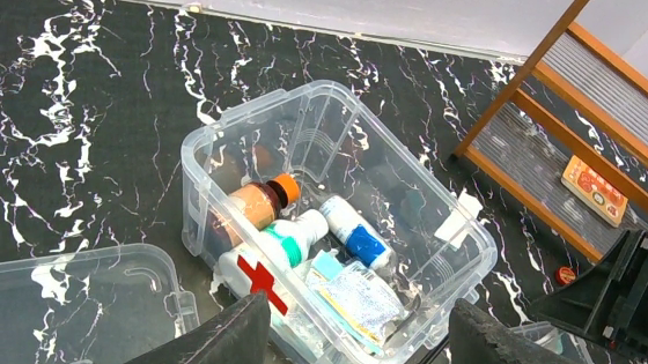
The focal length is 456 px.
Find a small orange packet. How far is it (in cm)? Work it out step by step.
Position in the image: (596, 191)
Opposite edges: (566, 167), (623, 215)
Size in the image = √((623 − 566)² + (215 − 167)²) = 75 px
Actual size ≈ 10.6 cm
Distance from the camera = focal length × actual size ÷ size in the image = 456 × 10.6 ÷ 75 = 64.4 cm
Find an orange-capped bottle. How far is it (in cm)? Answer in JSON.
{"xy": [264, 199], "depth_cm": 40.2}
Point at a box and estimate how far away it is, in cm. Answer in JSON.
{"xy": [399, 200], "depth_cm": 42.1}
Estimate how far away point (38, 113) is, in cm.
41.2
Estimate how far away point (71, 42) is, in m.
0.46
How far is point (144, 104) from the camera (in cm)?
45.8
